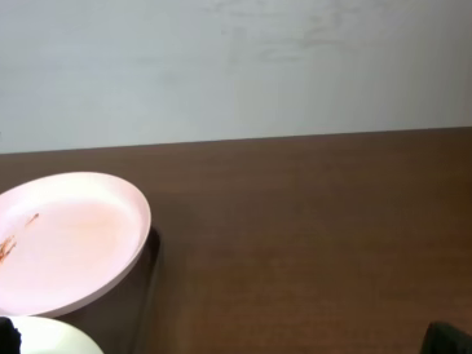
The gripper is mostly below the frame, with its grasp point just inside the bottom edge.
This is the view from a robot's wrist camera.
Prompt: How far forward is the plate seen at (x=44, y=248), measured from the fingertips along where the gripper points?
[A] 4 centimeters [B] 14 centimeters [C] 27 centimeters [D] 8 centimeters
Response: [C]

Prompt: Do we move right or left to line up with the plate seen at (x=44, y=248)?
[A] left [B] right
Response: [A]

